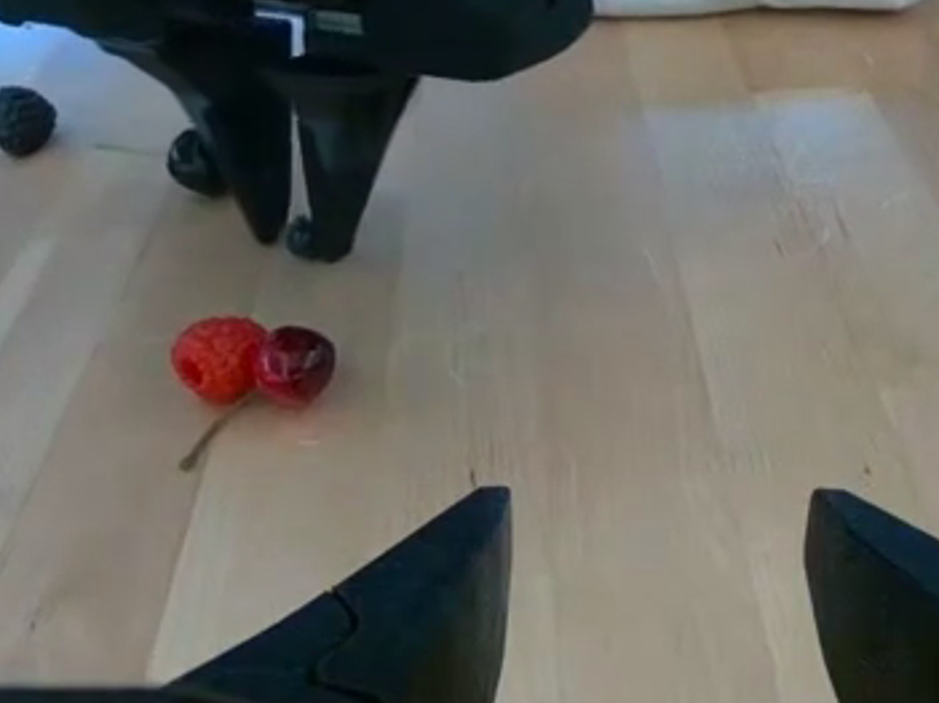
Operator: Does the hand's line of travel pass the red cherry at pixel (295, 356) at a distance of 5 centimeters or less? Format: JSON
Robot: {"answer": false}
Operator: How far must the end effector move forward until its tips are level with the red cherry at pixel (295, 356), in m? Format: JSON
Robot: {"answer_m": 0.130}
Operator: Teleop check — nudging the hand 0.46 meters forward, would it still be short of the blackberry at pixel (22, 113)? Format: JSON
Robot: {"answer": false}
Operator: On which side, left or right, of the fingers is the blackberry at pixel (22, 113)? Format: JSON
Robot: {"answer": "left"}
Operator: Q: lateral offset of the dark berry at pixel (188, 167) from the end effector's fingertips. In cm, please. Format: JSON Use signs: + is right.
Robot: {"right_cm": -15.6}
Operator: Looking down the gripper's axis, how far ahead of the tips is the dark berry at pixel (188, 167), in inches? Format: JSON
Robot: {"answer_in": 8.8}
